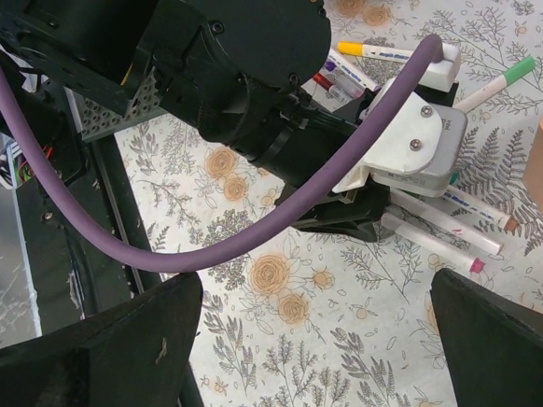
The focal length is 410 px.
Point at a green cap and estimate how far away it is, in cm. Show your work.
Position in the image: (519, 70)
Endpoints: (505, 79), (533, 60)
Size in the image = √((533 - 505)² + (79 - 60)²) = 34 px
Physical size ≈ 3.2 cm
Depth = focal length · physical size / size in the image = 410 · 3.2 / 34 = 38.6 cm
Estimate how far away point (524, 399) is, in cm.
8.2
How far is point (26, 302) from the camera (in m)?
0.470
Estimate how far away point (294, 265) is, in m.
0.383
